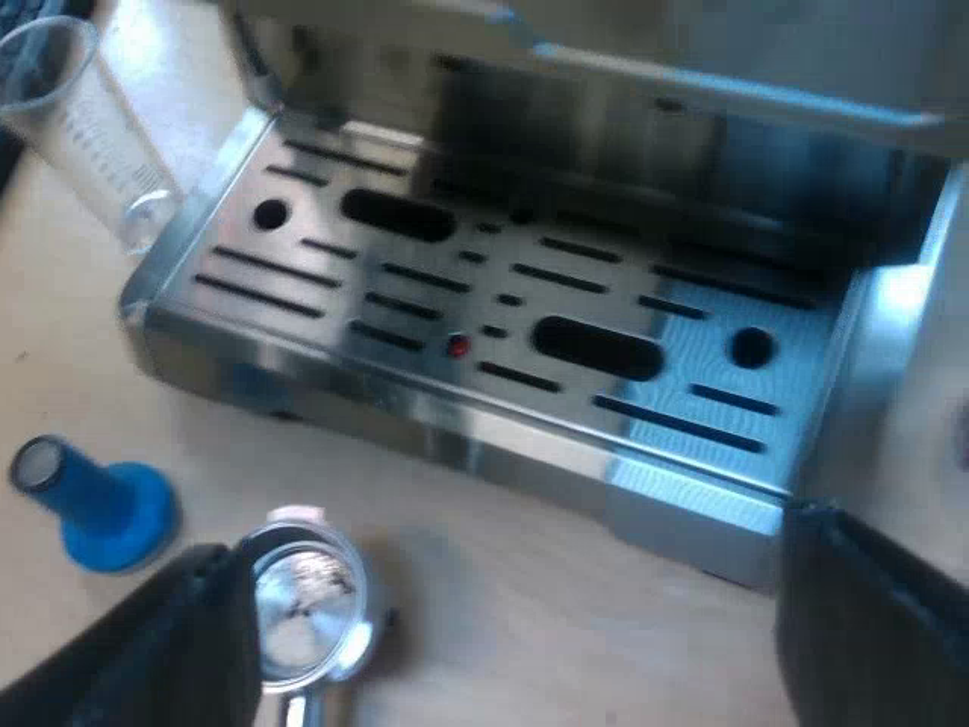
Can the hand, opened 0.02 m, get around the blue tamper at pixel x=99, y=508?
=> no
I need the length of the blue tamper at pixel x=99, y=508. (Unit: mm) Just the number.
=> 76
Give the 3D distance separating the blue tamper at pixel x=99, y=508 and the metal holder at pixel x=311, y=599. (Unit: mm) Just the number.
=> 108
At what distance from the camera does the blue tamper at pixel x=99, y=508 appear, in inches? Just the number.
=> 15.3
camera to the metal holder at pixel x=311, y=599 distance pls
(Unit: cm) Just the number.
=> 34.7
